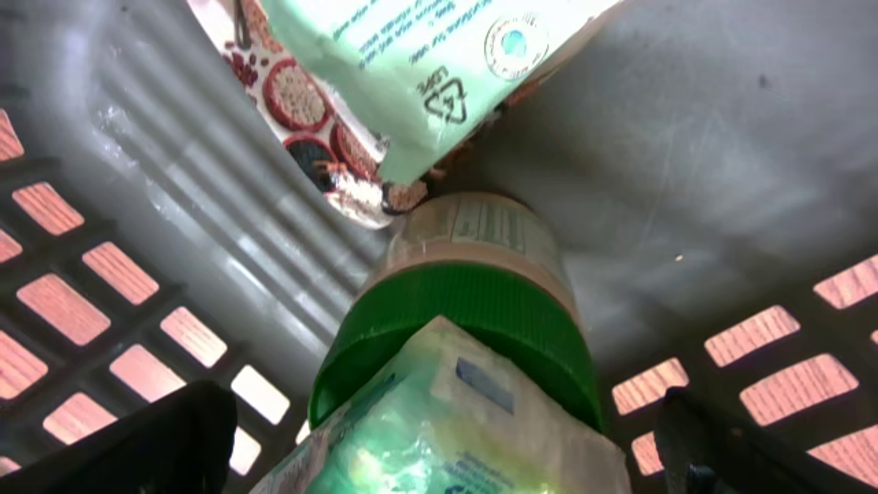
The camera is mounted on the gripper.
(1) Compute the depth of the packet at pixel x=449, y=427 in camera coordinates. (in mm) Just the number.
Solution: 65
